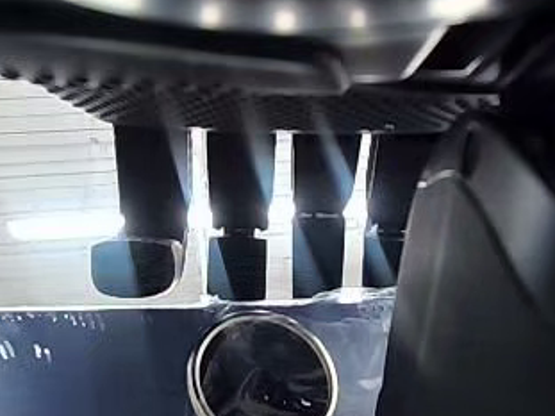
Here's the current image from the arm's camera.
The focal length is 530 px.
**Question:** Under 5 cm from the camera, the spot at [334, 104]?
**Answer:** No

**Question:** Can you tell if the spot at [325, 400] is more than 6 cm away from the camera?
**Answer:** Yes

**Question:** Tell me which of the spot at [125, 259] and the spot at [327, 382] is more distant from the lens.
**Answer:** The spot at [125, 259]

